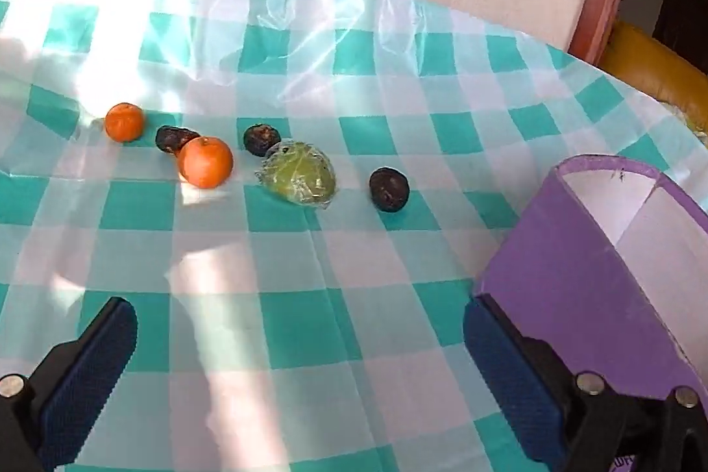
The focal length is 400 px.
Which side of the dark wrinkled fruit at x=387, y=185, right or left in the camera view, faces away from the small orange at x=204, y=161?
Answer:
right
If you're looking at the dark wrinkled fruit at x=387, y=185 in the image and want to look at the small orange at x=204, y=161 next, which way do you shift your gaze, right or left?
Answer:
left
